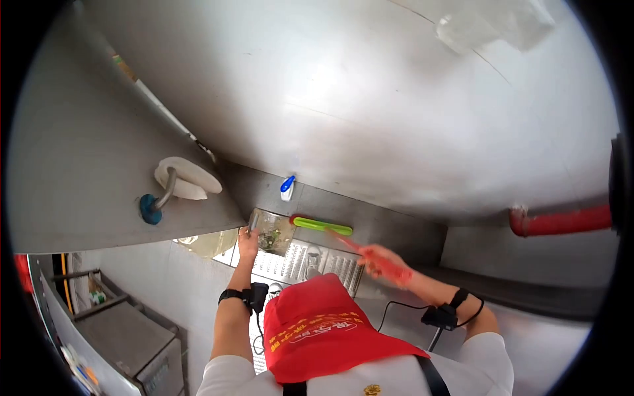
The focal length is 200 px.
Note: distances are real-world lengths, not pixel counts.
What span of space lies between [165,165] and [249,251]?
29.8cm

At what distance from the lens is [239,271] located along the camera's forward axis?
416 mm

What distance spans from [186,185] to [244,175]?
0.897 meters

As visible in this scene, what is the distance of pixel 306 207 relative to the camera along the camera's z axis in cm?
128.8

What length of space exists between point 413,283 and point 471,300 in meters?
0.144

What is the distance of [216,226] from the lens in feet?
2.089

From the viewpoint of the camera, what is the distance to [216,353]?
21.6 cm

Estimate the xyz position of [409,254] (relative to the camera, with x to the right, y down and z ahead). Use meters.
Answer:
(0.736, 0.534, 1.406)

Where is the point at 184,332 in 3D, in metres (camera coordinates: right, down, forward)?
(-1.097, 1.217, 1.084)

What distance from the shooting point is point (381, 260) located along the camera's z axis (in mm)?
418

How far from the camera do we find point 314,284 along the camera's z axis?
2.567ft

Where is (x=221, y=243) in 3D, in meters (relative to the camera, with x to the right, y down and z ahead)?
(-0.472, 0.286, 0.916)

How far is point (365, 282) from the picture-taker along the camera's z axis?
49.64 inches

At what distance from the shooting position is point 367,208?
1454 mm

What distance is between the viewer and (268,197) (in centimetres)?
125.6

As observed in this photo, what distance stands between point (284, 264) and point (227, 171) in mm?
745

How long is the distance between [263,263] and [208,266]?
0.392m
